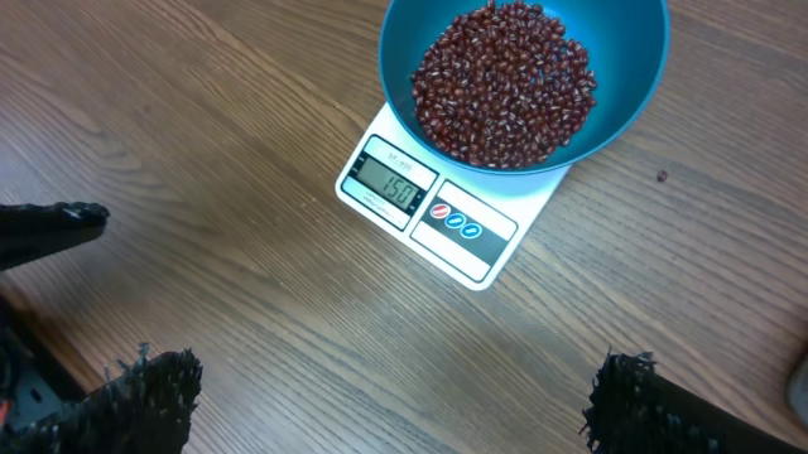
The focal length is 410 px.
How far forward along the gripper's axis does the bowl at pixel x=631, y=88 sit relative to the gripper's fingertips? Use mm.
approx. 188 mm
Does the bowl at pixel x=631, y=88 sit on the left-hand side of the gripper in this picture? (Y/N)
N
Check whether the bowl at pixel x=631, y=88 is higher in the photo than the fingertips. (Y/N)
Y
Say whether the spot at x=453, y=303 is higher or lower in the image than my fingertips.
higher
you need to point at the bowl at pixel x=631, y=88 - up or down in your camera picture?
up
